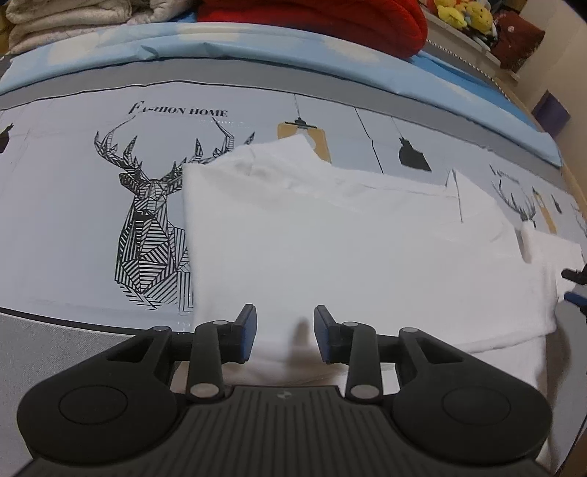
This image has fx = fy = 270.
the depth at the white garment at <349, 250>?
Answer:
24.7 cm.
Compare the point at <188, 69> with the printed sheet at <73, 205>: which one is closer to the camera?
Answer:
The printed sheet at <73, 205>.
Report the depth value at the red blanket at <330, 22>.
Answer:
46.3 cm.
